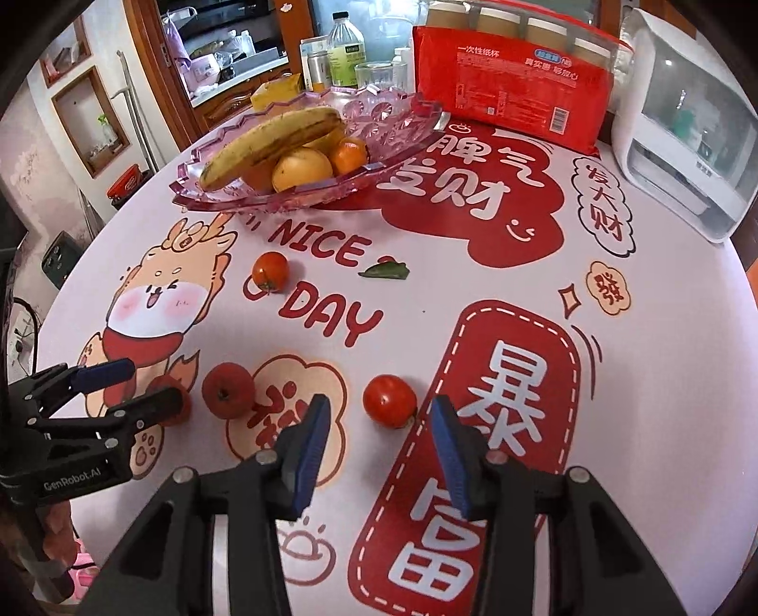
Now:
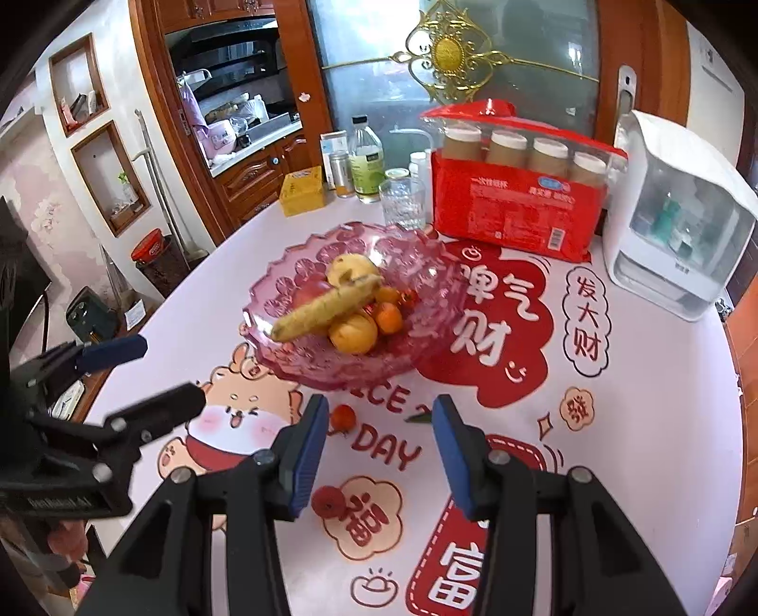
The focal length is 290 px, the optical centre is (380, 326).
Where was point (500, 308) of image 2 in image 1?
[495, 170]
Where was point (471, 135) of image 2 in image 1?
[457, 7]
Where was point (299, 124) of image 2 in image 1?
[286, 58]
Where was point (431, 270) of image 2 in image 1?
[407, 122]
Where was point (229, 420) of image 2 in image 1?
[146, 300]
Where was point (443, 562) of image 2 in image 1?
[415, 514]
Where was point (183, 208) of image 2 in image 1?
[161, 140]
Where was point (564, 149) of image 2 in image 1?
[563, 29]
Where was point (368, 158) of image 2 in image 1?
[348, 49]
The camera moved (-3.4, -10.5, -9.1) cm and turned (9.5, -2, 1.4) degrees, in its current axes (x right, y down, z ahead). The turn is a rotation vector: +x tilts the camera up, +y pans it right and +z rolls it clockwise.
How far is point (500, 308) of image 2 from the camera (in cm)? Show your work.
Match in image 1: (495, 170)
Lens distortion: too large to triangulate
Depth ≈ 38.2 cm
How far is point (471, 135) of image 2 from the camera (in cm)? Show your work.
Match in image 1: (457, 7)
Lens distortion: too large to triangulate
Depth ≈ 34.0 cm
